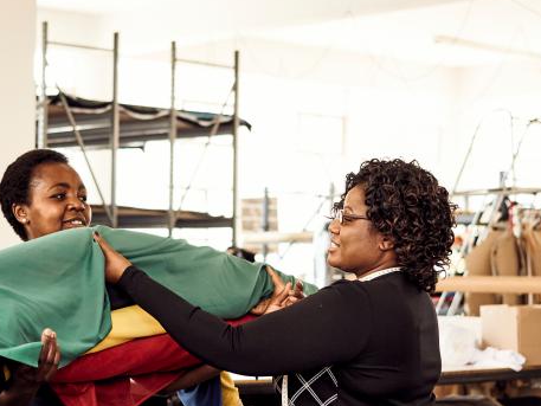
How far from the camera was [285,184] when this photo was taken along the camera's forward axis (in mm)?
14320

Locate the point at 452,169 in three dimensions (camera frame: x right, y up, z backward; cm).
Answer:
(258, 47, -1617)

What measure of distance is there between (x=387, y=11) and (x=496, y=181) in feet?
22.2

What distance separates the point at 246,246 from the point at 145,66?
244 cm

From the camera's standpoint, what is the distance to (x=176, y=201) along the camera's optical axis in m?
13.5

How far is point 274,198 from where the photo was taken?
14.1 meters

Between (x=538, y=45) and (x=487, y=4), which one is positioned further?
(x=538, y=45)

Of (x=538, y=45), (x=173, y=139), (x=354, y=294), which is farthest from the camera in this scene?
(x=538, y=45)

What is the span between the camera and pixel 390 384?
1.94m

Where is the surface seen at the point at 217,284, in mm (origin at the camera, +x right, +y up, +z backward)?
(-106, -162, -2256)

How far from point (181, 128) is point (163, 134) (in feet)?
0.42

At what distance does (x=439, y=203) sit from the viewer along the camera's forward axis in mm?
2026

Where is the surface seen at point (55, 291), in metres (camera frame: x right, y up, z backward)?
(-0.39, -0.16, -2.03)

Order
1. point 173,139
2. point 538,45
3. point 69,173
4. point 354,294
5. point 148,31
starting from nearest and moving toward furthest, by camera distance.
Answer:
1. point 354,294
2. point 69,173
3. point 173,139
4. point 148,31
5. point 538,45

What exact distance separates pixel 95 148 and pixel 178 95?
19.3 feet

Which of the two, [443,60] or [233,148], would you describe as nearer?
[233,148]

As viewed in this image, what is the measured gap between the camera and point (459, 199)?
15.5 metres

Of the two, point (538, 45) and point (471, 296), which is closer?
point (471, 296)

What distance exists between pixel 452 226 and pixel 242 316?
1.58 feet

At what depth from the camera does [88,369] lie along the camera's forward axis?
207 centimetres

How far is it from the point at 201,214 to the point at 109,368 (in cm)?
559

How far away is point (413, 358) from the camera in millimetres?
1967

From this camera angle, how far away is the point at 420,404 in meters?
2.01
